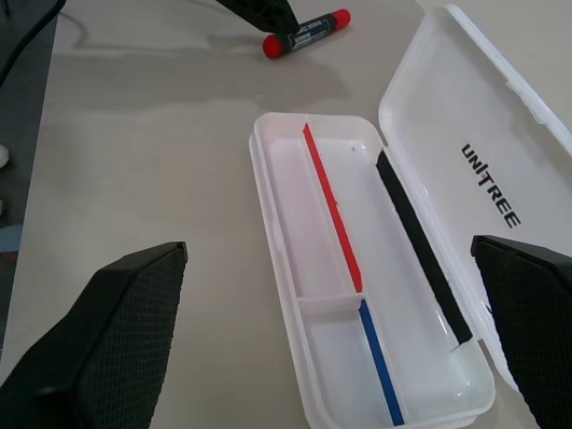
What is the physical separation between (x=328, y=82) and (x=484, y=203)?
0.19m

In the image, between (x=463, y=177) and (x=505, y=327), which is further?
(x=463, y=177)

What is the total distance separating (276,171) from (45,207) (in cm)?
13.4

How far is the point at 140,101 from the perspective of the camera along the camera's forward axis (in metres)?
0.30

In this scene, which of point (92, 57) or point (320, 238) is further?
point (92, 57)

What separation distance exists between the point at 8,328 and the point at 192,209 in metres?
0.11

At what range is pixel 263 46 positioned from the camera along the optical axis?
36.3 centimetres

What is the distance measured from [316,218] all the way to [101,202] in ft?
0.41

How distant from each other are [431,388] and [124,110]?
0.26m

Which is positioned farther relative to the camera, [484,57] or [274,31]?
[274,31]

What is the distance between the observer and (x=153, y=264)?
0.268ft

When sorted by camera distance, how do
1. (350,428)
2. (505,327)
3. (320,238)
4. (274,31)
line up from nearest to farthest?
(505,327) < (350,428) < (320,238) < (274,31)

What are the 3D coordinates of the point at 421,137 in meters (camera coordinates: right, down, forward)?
(0.086, -0.049, 0.267)

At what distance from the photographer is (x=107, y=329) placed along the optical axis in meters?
0.06

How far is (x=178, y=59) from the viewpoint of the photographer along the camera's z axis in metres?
0.34

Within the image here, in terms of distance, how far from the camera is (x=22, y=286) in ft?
0.68

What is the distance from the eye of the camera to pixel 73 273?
217 millimetres

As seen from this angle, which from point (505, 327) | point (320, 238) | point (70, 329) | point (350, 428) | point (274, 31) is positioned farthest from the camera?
point (274, 31)

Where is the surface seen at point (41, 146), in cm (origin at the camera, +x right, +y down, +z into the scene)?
(-14.8, -4.2, 26.3)

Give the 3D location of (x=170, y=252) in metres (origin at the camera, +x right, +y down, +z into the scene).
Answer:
(-0.025, 0.008, 0.092)

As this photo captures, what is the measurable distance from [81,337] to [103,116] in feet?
0.85

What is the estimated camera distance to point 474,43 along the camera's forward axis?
0.22m

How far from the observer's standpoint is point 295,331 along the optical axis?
0.21 m
